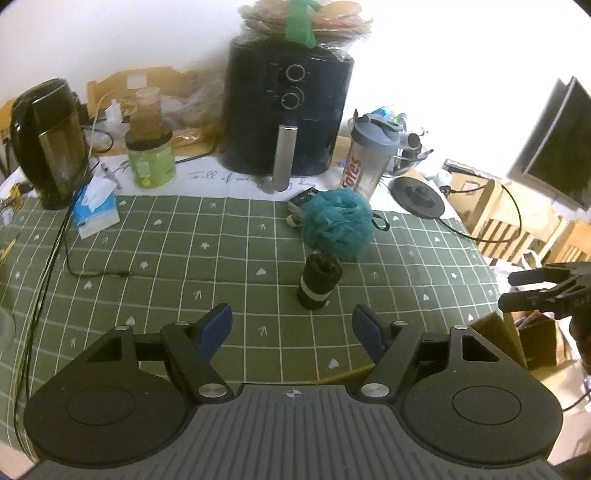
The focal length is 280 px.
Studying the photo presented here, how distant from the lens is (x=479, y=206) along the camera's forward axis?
1.832ft

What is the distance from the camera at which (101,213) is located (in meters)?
0.385

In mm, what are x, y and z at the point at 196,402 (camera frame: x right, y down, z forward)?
(-23, 37, 54)

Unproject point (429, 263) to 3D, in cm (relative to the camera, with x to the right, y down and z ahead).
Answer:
(26.0, 3.5, 47.7)

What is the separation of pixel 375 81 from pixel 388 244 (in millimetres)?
546

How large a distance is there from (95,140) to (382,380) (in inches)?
29.56

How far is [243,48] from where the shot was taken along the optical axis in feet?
1.187

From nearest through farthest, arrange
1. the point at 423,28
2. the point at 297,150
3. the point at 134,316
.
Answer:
1. the point at 134,316
2. the point at 297,150
3. the point at 423,28

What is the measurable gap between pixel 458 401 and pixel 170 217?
480 mm

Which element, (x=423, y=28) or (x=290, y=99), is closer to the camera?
(x=290, y=99)

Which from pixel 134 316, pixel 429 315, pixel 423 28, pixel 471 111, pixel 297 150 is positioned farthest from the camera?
pixel 471 111

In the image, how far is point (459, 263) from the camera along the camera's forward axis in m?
0.493

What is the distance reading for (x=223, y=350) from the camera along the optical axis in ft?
1.052

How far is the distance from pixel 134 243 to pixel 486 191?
745mm

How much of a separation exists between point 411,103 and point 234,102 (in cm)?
61.7

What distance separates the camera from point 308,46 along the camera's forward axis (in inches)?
10.80

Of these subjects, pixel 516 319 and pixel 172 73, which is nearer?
pixel 516 319

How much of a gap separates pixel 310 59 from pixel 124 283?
0.451 m

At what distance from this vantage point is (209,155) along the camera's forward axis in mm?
579

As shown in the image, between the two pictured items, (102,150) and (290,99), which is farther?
(102,150)

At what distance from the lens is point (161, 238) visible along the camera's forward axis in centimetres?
41.4

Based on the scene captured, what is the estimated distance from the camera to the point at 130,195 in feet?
1.530

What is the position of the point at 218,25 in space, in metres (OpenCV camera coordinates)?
(-0.203, -0.599, 0.552)
